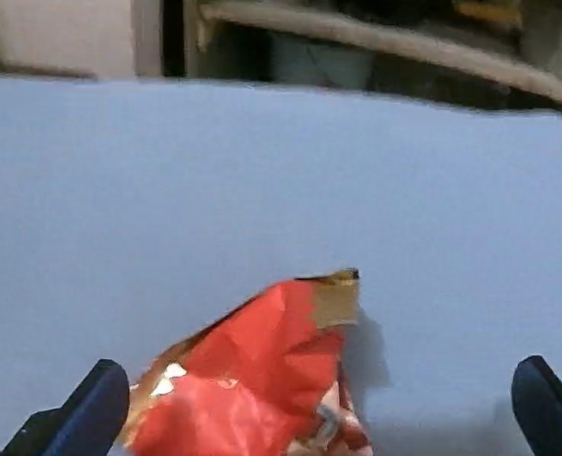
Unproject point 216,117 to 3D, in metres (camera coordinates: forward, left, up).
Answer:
(0.252, 0.036, 0.061)

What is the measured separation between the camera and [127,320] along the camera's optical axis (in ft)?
0.55

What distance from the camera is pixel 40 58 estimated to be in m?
0.71

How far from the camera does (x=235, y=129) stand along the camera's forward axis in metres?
0.25

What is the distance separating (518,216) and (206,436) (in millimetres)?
186

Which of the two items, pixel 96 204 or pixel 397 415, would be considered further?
pixel 96 204

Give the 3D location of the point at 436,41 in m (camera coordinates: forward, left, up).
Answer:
(0.732, -0.263, 0.324)

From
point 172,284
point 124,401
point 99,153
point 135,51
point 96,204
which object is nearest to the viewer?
point 124,401

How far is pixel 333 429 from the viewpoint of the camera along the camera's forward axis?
118 millimetres

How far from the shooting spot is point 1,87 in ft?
0.87

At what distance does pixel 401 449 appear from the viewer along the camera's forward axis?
14.0cm

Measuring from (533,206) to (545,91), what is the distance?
0.62 m

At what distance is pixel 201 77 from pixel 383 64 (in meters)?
0.38

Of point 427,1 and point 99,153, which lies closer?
point 99,153

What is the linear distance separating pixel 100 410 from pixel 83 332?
0.243 ft

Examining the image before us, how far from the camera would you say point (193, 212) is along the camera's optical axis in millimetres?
205

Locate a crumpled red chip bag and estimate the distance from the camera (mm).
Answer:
[264, 433], 122 mm

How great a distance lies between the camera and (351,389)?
155 millimetres
